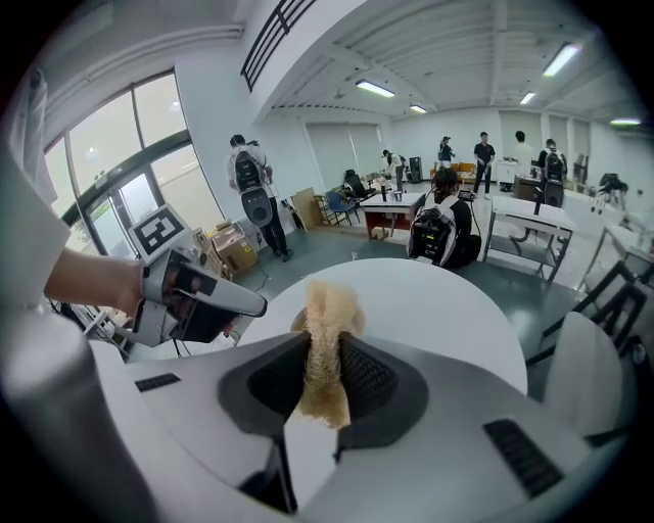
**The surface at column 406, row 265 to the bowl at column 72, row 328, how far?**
I don't see a bowl.

